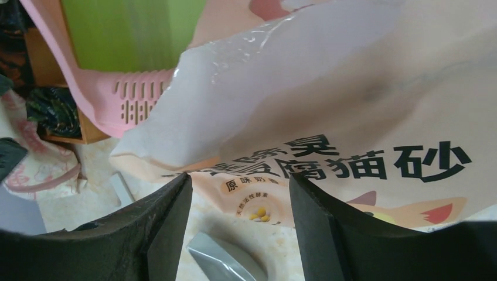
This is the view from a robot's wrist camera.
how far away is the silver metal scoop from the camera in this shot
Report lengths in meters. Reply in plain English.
From where the picture was taken, the silver metal scoop is about 0.362 m away.
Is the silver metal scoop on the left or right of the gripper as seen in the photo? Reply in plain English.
With respect to the fingers, the silver metal scoop is located on the left.
